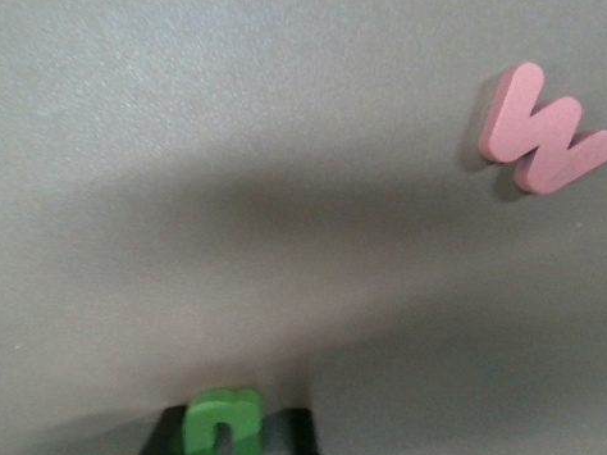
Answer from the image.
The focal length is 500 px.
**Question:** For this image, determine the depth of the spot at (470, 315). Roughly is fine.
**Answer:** About 15cm

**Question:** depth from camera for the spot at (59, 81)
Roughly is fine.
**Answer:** About 13cm

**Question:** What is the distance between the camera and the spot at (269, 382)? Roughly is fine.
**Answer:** About 15cm

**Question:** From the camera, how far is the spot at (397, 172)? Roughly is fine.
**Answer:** About 14cm

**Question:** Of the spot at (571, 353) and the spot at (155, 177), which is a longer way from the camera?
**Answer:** The spot at (571, 353)

